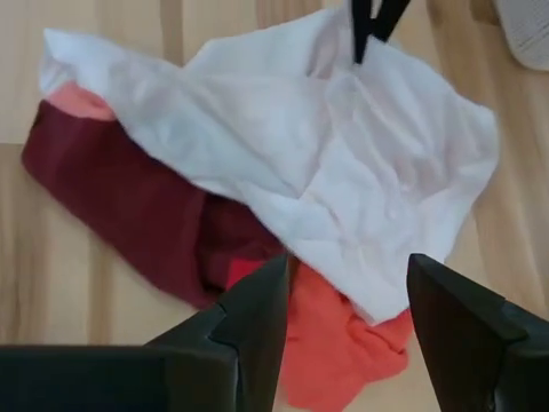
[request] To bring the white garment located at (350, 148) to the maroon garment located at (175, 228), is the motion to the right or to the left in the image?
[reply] left
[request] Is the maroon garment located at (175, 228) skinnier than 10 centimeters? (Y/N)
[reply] Y
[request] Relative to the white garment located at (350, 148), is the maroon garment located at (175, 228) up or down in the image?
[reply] down
